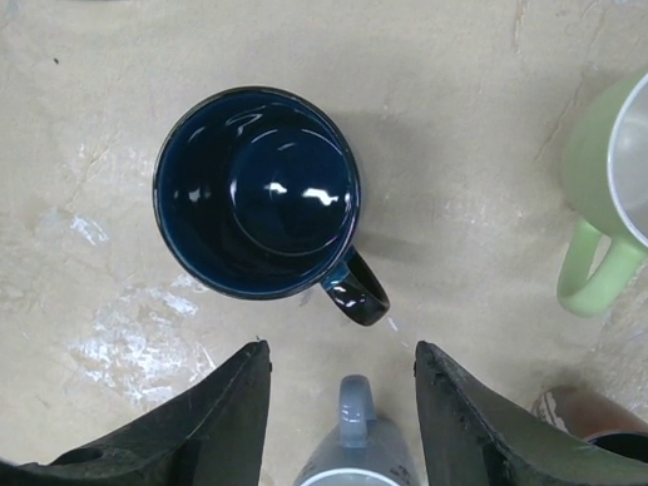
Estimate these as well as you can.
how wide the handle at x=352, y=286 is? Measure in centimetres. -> 3.0 cm
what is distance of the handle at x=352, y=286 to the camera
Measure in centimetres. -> 23.9 cm
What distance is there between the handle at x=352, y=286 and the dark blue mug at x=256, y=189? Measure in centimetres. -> 10.4 cm
